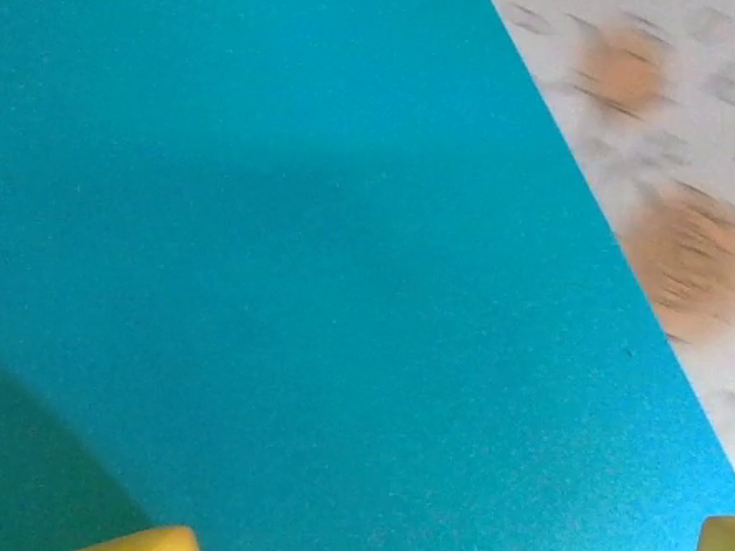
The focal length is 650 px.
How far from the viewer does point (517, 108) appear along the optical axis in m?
0.112

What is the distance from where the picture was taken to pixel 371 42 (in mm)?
108

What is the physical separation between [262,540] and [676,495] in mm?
73

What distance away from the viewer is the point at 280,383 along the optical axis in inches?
3.95

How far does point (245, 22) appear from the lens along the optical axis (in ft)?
0.343

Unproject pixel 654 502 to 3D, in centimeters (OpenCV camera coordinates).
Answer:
(5.2, 4.1, 10.9)

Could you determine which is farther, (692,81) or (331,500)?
(692,81)

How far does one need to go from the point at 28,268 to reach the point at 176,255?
0.77 inches

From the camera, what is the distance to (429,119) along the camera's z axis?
0.109 meters

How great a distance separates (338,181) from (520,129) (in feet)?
0.110

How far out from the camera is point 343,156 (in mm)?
106

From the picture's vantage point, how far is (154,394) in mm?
97

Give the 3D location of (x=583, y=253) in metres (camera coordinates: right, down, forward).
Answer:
(0.038, -0.004, 0.112)

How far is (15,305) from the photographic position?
94mm

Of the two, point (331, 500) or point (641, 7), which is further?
point (641, 7)

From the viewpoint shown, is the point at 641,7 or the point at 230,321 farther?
the point at 641,7

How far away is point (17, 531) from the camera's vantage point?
3.61 inches

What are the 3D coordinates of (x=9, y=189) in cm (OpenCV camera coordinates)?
(-5.0, -1.2, 9.6)

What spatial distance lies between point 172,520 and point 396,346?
42 mm

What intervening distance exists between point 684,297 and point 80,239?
0.340ft

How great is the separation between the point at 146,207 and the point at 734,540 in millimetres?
93
